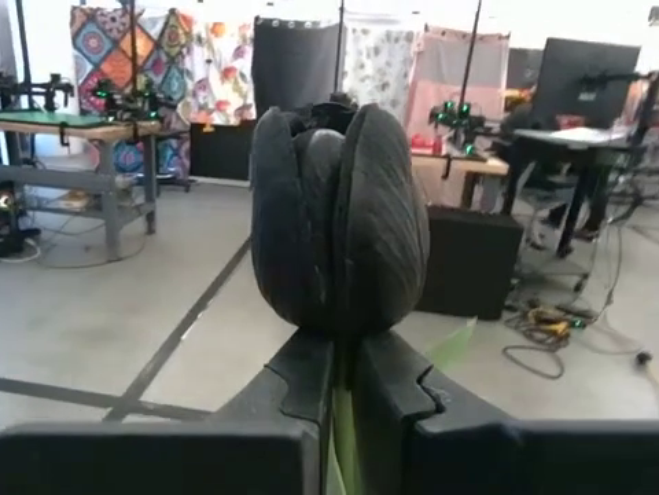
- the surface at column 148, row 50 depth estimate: 4.51 m.
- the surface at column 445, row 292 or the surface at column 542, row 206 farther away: The surface at column 542, row 206.
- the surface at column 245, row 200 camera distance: 4.53 m.
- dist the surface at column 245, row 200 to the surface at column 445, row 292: 2.61 m.
